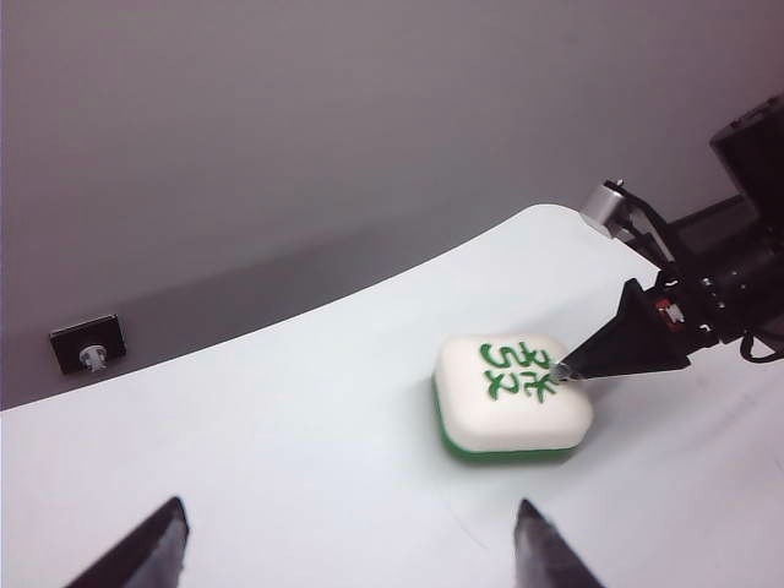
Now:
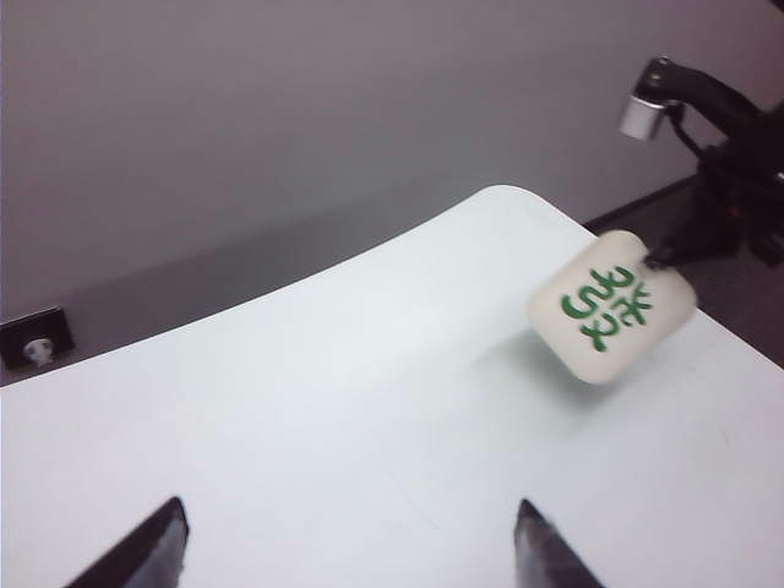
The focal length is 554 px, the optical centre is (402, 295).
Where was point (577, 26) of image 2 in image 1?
[619, 49]
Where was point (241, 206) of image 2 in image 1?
[286, 223]
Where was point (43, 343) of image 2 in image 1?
[97, 349]
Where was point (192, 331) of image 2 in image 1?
[245, 341]
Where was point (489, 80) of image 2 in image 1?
[530, 102]
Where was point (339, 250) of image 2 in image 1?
[378, 267]
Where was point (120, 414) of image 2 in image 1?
[177, 419]
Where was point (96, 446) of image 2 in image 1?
[155, 448]
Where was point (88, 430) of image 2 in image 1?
[148, 433]
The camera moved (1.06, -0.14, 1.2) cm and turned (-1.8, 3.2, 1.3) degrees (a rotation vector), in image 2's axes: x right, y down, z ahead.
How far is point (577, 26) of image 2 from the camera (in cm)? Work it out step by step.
Match in image 1: (619, 49)
Lens distortion: small
Corrected for the turn = (619, 49) rotated by (1.8, -3.2, -1.3) degrees = (581, 28)
Disparity in x = 581 - 577 = 4 px, too small to triangulate
Estimated depth: about 104.4 cm
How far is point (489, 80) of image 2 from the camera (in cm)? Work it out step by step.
Match in image 1: (530, 102)
Lens distortion: small
Corrected for the turn = (530, 102) rotated by (1.8, -3.2, -1.3) degrees = (494, 82)
Disparity in x = 494 - 489 = 5 px, too small to triangulate
Estimated depth: about 100.3 cm
